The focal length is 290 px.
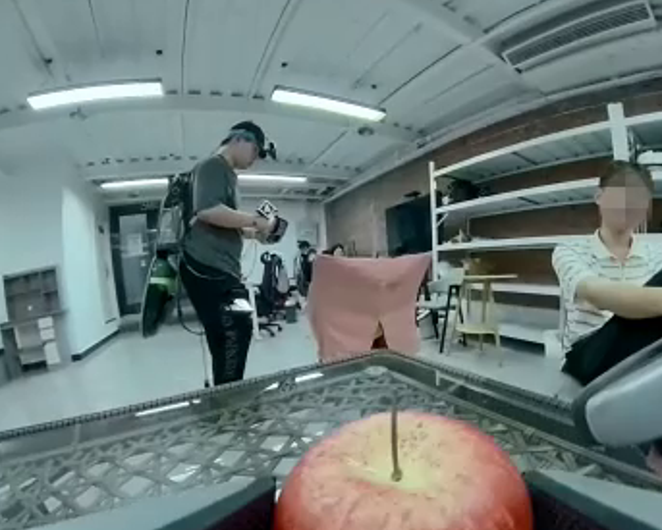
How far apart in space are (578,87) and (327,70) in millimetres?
2553

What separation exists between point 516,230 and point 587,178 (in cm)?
96.9

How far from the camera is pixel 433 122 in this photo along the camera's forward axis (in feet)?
13.350

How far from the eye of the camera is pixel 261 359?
283.2cm

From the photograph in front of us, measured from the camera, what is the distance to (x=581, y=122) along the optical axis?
2.217 meters

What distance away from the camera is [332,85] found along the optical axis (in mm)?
3359

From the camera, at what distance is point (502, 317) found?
3.006 meters

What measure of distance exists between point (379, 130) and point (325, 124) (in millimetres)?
778

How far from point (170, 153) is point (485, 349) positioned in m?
5.479

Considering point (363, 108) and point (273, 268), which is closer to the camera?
point (363, 108)

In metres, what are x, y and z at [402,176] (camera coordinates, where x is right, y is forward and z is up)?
(1.129, 4.791, 1.502)

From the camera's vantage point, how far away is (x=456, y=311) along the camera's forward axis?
104.69 inches

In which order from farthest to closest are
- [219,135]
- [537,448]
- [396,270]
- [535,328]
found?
[219,135], [535,328], [396,270], [537,448]

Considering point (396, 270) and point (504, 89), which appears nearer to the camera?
point (396, 270)

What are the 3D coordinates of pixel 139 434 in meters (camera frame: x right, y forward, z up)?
(-0.223, 0.273, -0.172)

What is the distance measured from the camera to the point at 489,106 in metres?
3.379

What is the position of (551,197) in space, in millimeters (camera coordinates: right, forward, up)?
(1953, 2237, 729)

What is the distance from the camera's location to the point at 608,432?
65 mm

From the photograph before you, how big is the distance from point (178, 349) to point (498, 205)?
4.144m

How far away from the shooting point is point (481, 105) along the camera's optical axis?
11.071 feet

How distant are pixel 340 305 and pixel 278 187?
490.0cm

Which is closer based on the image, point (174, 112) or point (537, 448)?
point (537, 448)

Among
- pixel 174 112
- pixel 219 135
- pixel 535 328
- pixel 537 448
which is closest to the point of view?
pixel 537 448
